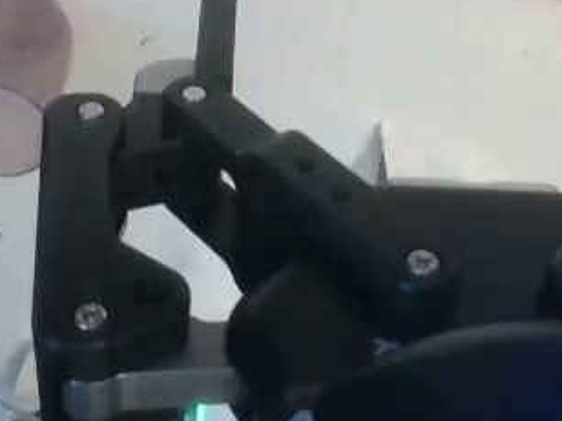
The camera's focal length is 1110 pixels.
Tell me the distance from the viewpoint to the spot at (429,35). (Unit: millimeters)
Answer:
653 mm
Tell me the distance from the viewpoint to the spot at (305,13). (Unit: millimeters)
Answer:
642 mm
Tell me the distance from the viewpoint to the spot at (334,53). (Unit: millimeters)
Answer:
664 mm
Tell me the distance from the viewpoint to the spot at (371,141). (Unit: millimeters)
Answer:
716 mm
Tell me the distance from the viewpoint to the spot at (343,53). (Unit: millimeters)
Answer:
664 mm
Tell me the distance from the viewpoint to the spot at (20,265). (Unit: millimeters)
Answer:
816 mm
